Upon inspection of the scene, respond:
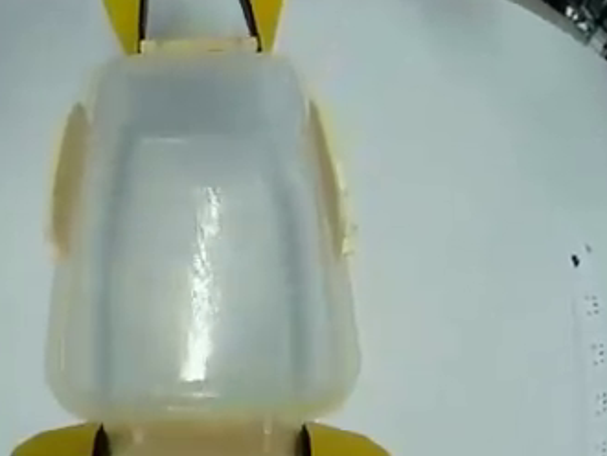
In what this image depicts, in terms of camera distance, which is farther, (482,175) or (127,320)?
(482,175)

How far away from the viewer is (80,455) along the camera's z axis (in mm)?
71

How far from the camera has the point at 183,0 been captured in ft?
1.049

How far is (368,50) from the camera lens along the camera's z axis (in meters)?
0.337

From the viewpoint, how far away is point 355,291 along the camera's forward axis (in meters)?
0.224

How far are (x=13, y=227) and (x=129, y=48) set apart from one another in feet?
0.426

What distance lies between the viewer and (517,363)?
231mm

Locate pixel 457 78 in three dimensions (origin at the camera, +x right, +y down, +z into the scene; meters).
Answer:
(0.166, -0.148, 0.355)

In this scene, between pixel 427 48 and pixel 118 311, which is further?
pixel 427 48

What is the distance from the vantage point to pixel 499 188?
0.975 feet

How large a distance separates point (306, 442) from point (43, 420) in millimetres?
146

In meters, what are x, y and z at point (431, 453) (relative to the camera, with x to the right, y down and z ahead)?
(0.084, 0.127, 0.192)

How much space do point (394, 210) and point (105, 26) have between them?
0.951 ft

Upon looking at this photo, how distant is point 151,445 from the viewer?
0.321 feet

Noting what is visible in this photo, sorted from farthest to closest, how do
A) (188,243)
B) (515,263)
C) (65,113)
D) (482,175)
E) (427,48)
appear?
(427,48) → (482,175) → (515,263) → (65,113) → (188,243)

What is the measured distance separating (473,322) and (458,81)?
240 millimetres

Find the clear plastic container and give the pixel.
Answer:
(197,247)

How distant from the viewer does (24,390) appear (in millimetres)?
150
